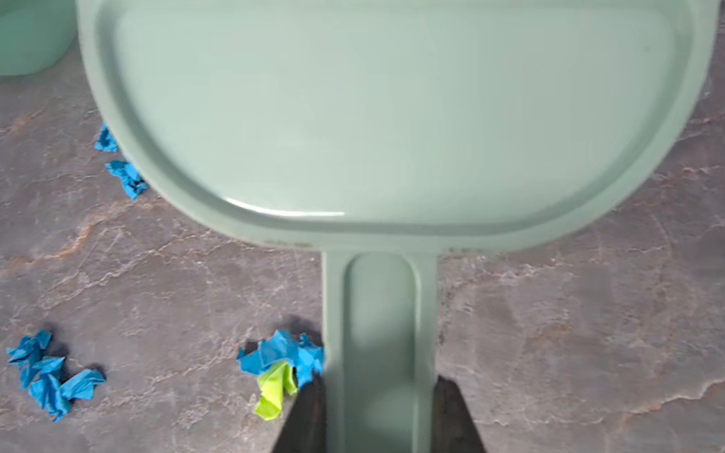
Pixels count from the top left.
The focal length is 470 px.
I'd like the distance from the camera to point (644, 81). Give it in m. approx. 0.080 m
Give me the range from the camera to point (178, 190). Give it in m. approx. 0.092 m
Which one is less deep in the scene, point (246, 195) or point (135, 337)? point (246, 195)
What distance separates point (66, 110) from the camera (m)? approx. 0.343 m
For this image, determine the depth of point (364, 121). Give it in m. approx. 0.086 m
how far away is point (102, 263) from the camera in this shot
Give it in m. approx. 0.317 m
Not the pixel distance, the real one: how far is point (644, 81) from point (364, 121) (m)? approx. 0.051 m
